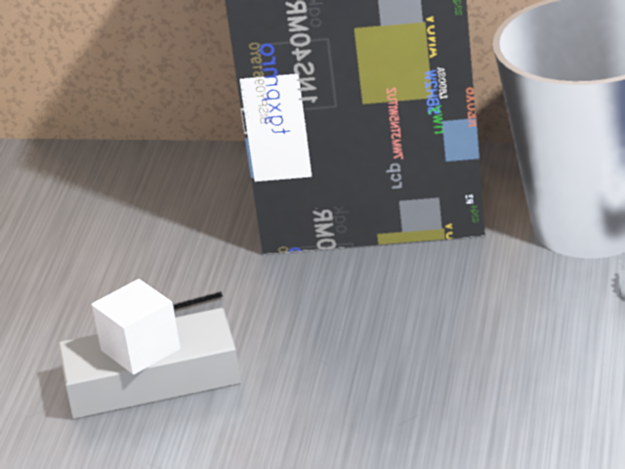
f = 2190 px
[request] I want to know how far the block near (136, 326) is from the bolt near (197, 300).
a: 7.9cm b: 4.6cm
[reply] a
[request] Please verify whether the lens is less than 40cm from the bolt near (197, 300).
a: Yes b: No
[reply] b
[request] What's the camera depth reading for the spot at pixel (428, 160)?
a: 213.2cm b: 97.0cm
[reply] b
